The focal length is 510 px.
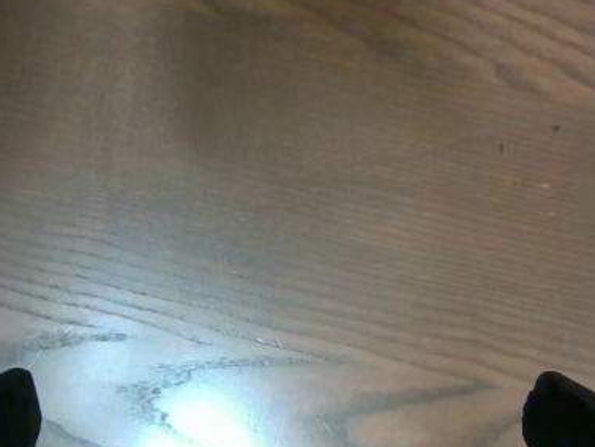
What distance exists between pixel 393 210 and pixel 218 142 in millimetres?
109

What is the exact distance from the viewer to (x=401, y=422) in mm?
318

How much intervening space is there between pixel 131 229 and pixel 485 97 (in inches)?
8.66

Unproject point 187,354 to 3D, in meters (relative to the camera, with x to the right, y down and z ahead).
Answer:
(-0.062, 0.074, 0.287)

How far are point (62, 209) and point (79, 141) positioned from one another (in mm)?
37

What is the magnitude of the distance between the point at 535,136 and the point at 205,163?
0.201 metres

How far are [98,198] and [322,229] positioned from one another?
0.125 meters

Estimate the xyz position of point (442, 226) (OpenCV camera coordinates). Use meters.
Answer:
(0.087, 0.002, 0.312)

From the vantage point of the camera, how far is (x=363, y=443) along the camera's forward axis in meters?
0.314

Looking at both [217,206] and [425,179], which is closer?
[217,206]

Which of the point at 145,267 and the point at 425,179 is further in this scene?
the point at 425,179

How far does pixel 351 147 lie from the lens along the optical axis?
29.6cm

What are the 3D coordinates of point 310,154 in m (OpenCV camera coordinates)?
(0.007, -0.039, 0.291)

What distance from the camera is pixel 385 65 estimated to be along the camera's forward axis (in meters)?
0.296

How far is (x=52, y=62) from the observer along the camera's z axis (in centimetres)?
25.9

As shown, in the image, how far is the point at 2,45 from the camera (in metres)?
0.254

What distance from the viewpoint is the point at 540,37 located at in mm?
314

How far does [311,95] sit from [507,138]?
0.407 ft

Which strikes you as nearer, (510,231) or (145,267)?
(145,267)

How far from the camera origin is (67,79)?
0.858 feet

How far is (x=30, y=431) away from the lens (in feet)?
0.313
